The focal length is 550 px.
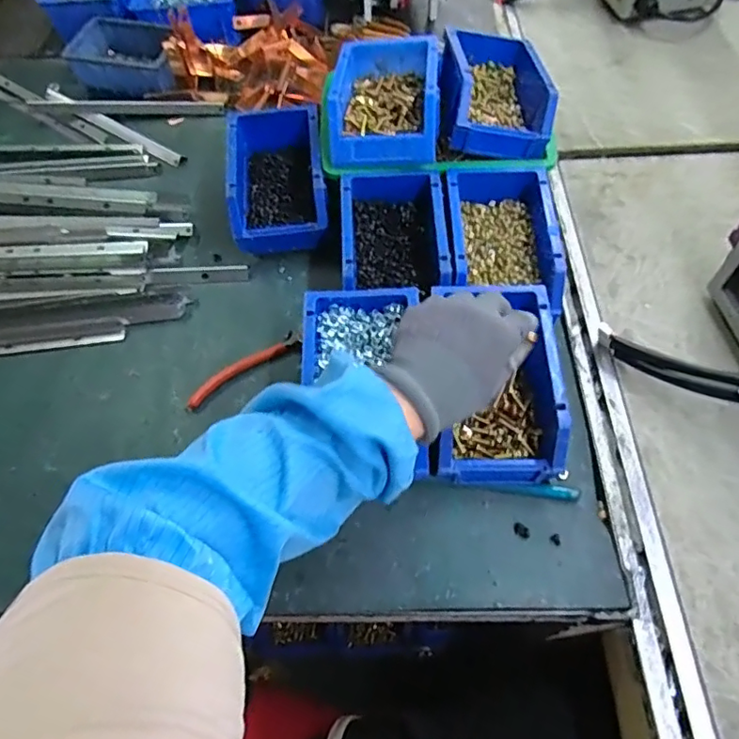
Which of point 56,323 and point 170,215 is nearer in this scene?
point 56,323

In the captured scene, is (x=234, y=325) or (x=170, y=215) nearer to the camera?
(x=234, y=325)

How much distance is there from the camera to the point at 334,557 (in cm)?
43.7

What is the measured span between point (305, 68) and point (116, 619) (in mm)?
717

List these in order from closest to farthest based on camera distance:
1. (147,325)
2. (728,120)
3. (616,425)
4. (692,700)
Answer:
(692,700), (616,425), (147,325), (728,120)

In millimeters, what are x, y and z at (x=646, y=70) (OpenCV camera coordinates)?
(397, -429, 788)

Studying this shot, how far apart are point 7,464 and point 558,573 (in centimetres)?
49.0

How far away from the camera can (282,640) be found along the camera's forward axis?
2.435 feet

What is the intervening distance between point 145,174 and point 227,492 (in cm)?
52.9

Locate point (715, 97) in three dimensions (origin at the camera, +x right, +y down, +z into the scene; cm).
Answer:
(46.3, -36.5, 73.7)

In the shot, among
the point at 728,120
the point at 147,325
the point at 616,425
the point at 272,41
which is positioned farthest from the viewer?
the point at 272,41

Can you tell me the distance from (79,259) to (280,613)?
0.42 meters

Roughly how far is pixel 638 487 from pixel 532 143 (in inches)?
13.73

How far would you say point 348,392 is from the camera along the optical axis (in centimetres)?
32.3

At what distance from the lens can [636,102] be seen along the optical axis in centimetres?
74.1

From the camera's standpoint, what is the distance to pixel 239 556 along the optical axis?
0.30 meters

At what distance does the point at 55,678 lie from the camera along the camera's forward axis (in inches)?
7.27

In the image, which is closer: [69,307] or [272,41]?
[69,307]

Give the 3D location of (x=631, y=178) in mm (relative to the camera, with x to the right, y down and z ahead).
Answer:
(318, -232, 668)

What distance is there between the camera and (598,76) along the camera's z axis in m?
0.78

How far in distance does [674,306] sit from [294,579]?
18.27 inches

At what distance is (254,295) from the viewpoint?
0.58 metres

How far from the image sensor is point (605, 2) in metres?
0.85
